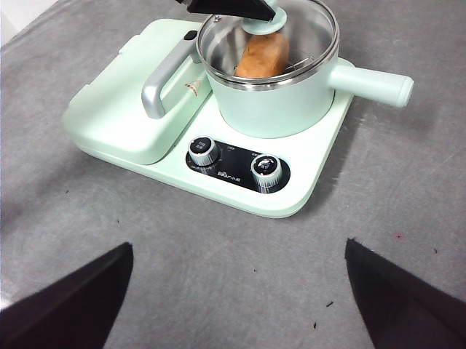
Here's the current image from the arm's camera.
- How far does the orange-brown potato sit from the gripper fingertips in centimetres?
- around 29.4 centimetres
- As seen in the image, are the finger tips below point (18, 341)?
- no
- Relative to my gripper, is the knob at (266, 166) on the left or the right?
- right
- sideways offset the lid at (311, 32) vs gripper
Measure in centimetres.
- 8.4 centimetres right
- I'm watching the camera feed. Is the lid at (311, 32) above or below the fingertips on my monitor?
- above
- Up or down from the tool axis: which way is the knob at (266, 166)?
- down
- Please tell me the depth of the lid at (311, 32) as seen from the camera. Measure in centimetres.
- around 38.6 centimetres
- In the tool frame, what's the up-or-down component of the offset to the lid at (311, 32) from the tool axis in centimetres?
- 8.7 centimetres up
